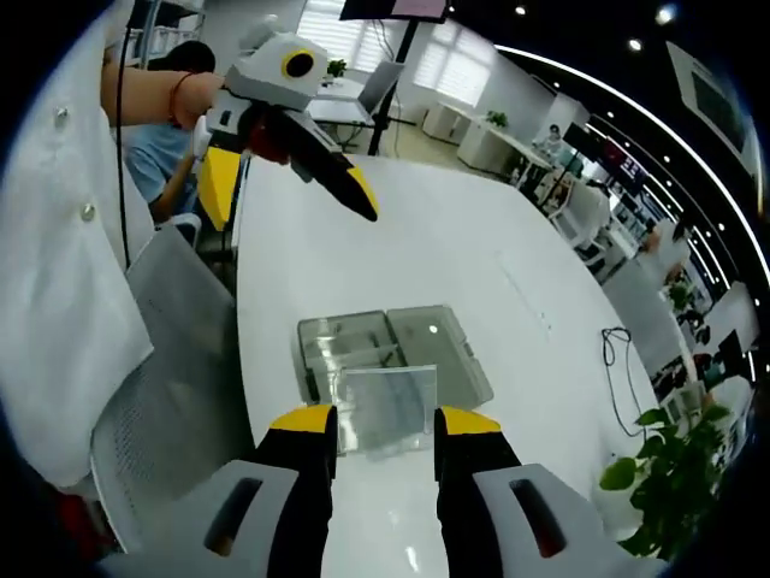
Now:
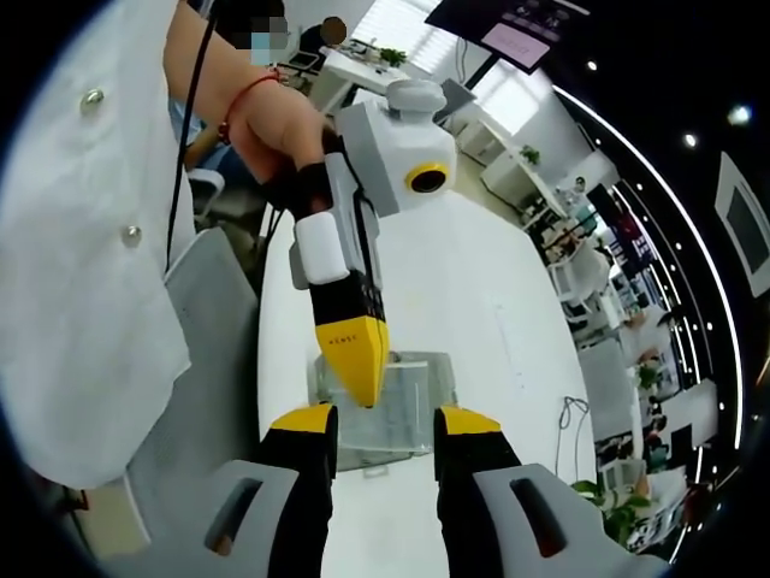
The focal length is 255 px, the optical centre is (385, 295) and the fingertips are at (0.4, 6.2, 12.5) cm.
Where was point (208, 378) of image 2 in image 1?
[189, 378]
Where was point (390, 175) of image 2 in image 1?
[266, 79]
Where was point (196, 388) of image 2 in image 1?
[177, 388]
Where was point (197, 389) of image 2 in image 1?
[178, 389]
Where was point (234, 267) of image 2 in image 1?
[196, 263]
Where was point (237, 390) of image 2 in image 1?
[222, 390]
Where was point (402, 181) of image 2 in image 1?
[279, 75]
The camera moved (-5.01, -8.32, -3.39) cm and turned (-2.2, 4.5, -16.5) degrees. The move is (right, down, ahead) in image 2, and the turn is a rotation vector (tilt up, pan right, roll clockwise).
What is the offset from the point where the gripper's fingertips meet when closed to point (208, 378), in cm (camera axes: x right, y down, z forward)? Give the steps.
In image 1: (189, 378)
Lens distortion: too large to triangulate
Estimated depth ≈ 21.2 cm
Right of the camera ≈ -18.7 cm
Down from the camera ≈ 8.8 cm
From the fingertips = (right, down, depth) - fingertips = (-18.7, 8.8, 21.2) - (0.4, 6.2, 12.5) = (-19.1, 2.6, 8.7) cm
Between the fingers? no
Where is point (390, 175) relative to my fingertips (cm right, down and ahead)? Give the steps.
In image 1: (266, 79)
Lens distortion: too large to triangulate
Estimated depth ≈ 13.4 cm
Right of the camera ≈ 0.3 cm
Down from the camera ≈ -6.8 cm
From the fingertips = (right, down, depth) - fingertips = (0.3, -6.8, 13.4) - (0.4, 6.2, 12.5) = (-0.1, -13.0, 0.9) cm
Between the fingers? no
